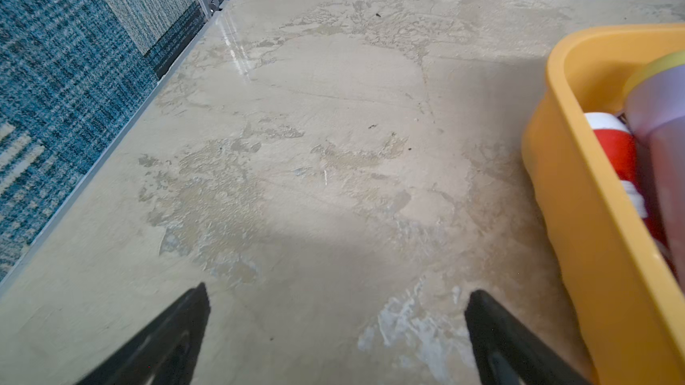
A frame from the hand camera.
How far left or right of the fingertips is the yellow tray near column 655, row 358?
9.8 centimeters to the right.
Work out how far the yellow tray is from the camera's viewpoint.
8.4 centimeters.
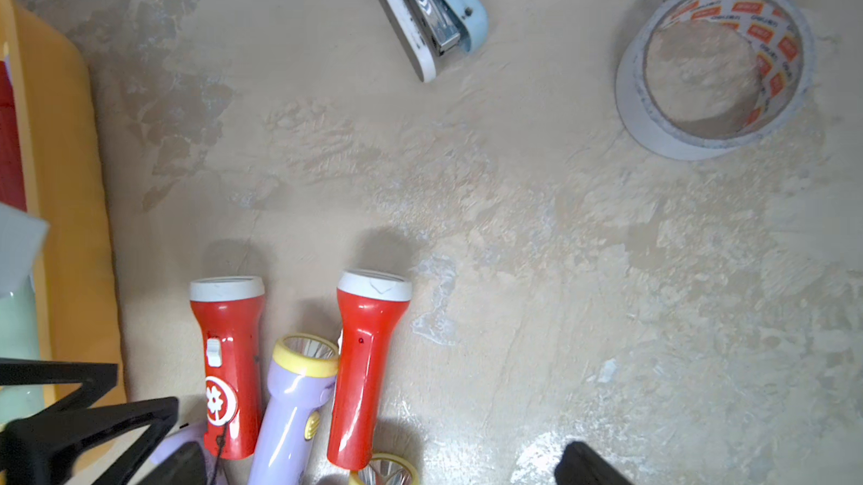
How far left or right of the fingertips is the tape roll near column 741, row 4?
20.8 centimeters to the right.
Work out how far the red flashlight near column 226, row 299 is from the camera's viewpoint.
24.4 centimeters.
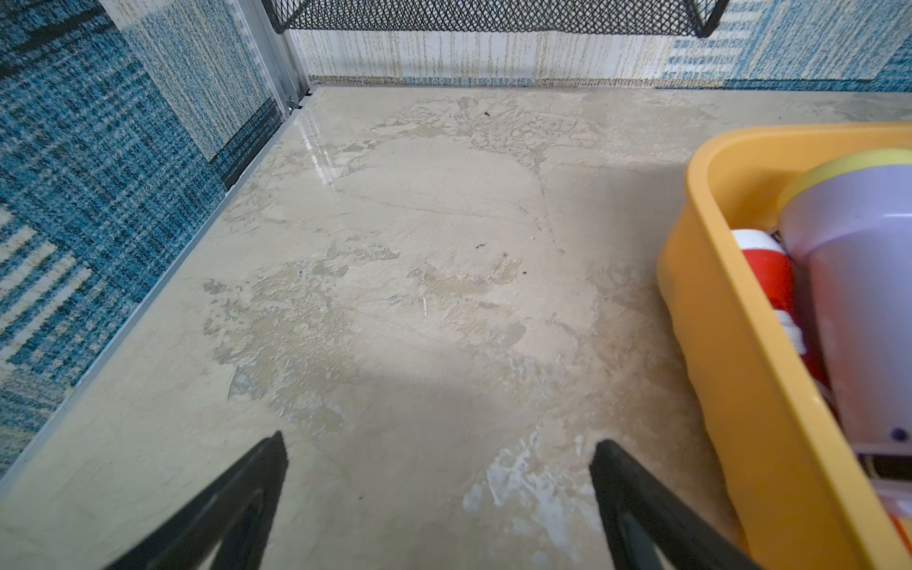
How far left or right of the fingertips is the yellow tray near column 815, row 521?
9.7 centimeters to the right.
Work out how far the yellow tray is from the camera's viewpoint.
8.3 centimeters.
